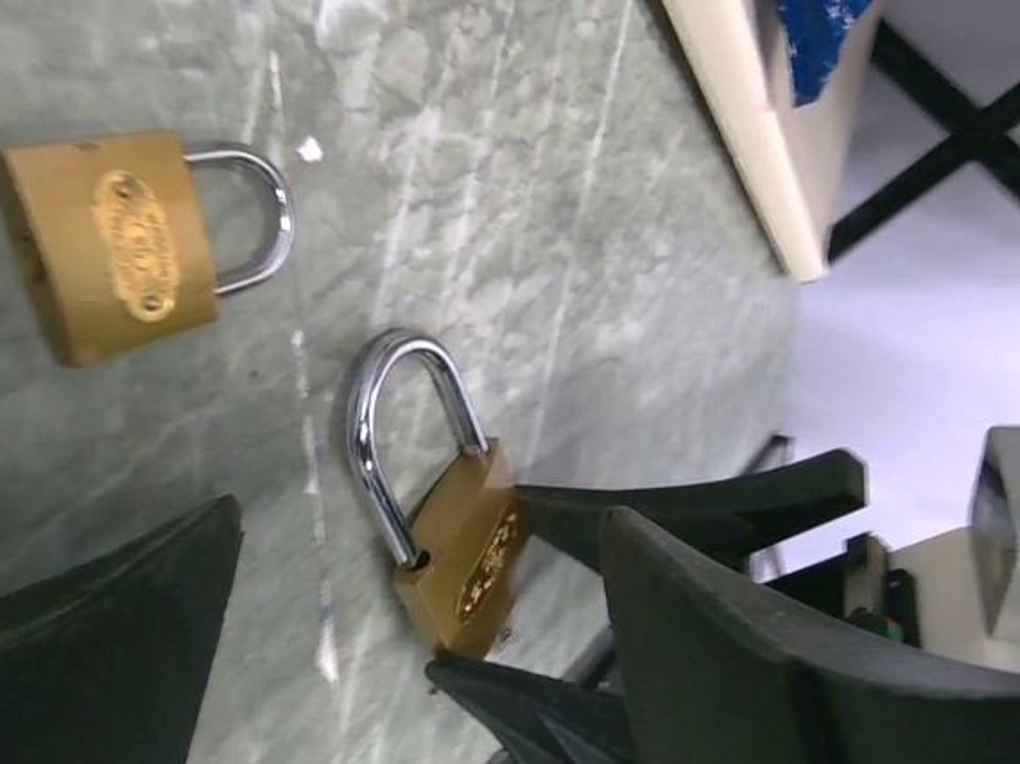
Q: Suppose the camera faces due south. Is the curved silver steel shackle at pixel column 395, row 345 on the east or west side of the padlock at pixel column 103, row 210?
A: west
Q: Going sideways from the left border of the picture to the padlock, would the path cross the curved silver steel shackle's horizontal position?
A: no
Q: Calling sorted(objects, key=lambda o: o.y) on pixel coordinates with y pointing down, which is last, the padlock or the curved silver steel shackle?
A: the curved silver steel shackle
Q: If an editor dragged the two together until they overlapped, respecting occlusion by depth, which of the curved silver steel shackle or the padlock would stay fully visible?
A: the padlock
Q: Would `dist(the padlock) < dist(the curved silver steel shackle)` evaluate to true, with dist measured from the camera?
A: yes
